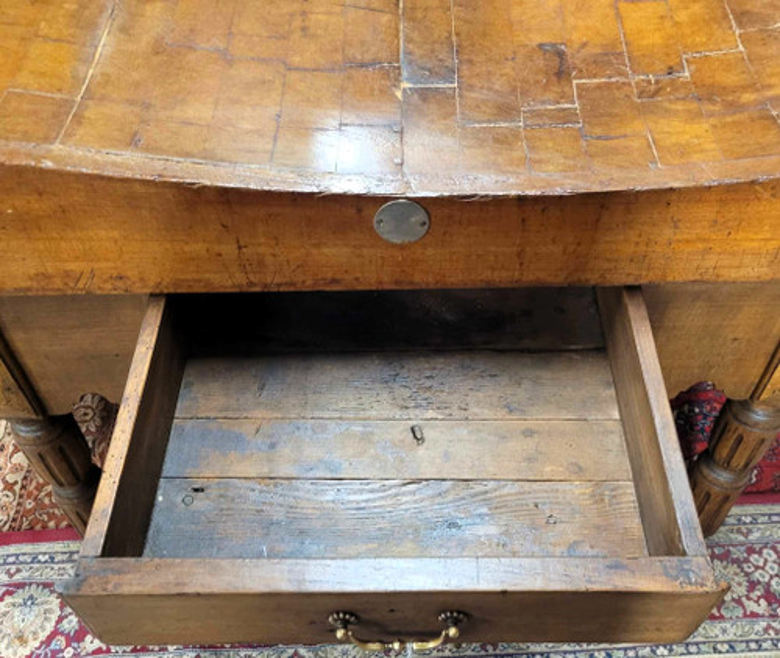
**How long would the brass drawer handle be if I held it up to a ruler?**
9.2 centimeters

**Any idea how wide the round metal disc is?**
4.3 centimeters

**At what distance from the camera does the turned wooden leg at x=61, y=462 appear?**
128.7 centimeters

